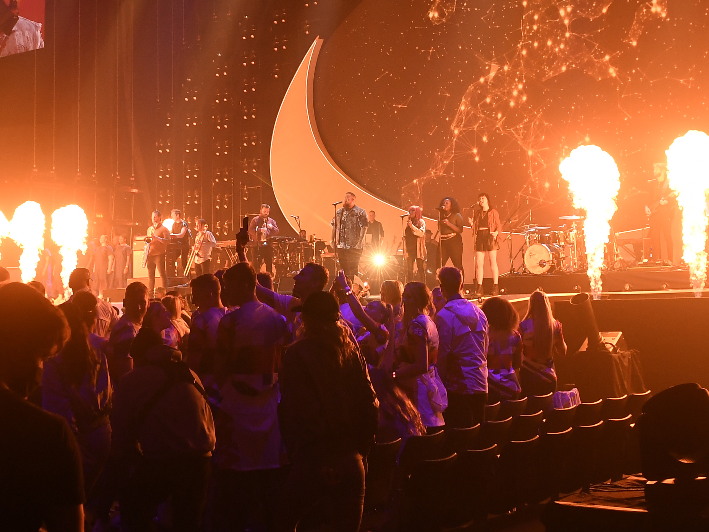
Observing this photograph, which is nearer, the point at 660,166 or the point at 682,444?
the point at 682,444

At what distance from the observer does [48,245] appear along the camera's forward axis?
21.3 meters

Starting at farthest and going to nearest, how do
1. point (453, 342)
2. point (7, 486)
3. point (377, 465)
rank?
1. point (453, 342)
2. point (377, 465)
3. point (7, 486)

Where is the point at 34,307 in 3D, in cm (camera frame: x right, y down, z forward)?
(-77, 10, 234)

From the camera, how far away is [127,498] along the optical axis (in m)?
5.15

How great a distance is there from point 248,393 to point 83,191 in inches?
722

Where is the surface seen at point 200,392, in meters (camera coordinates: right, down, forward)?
(-0.79, 0.64, 4.99)

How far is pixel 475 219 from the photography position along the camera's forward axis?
1607 centimetres

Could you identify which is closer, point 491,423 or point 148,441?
point 148,441

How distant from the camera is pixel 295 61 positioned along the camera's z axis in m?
20.3

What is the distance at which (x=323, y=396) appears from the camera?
14.7 ft

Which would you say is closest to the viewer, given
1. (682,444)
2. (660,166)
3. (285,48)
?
(682,444)

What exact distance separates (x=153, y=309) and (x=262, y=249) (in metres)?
12.6

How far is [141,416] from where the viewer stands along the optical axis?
492cm

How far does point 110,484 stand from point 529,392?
329cm

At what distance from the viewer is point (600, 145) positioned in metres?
16.9

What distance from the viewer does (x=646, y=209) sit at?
16184 mm

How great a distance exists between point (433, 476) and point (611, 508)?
1144 mm

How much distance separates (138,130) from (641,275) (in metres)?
13.0

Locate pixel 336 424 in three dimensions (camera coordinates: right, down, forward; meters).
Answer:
(-0.08, 0.71, 4.48)

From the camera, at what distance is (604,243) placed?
634 inches

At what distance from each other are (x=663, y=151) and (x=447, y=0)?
16.9 ft
